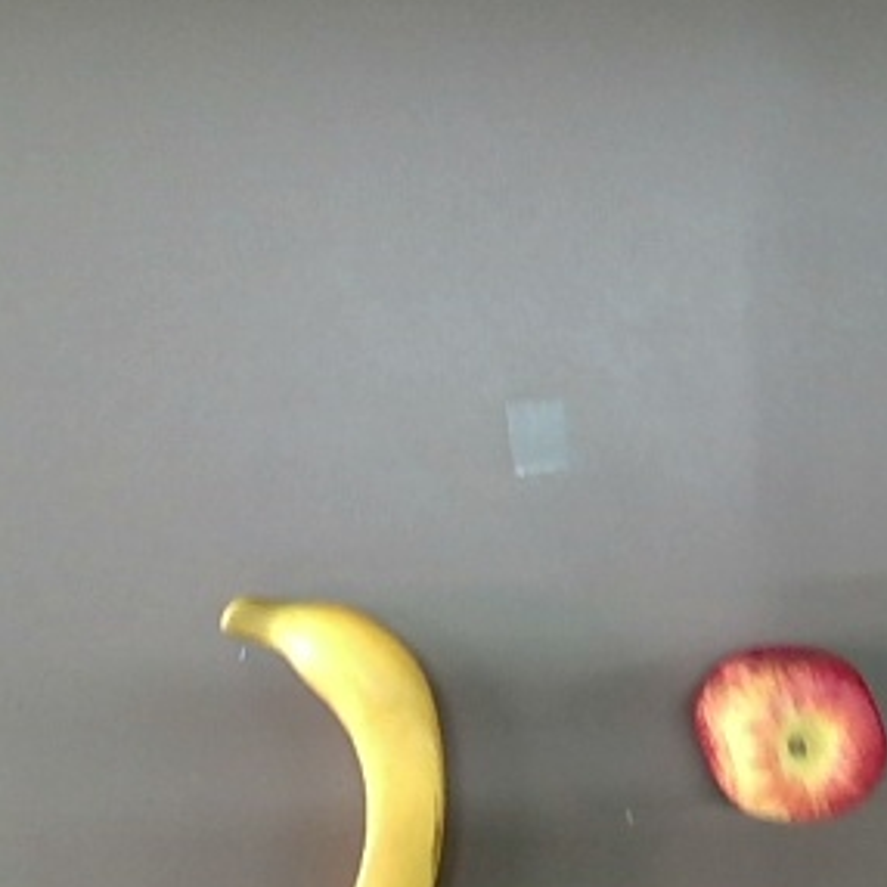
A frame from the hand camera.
| the apple at x=789, y=724 grasp width | 6.8cm |
| the apple at x=789, y=724 z-depth | 46.0cm |
| the banana camera range | 48.9cm |
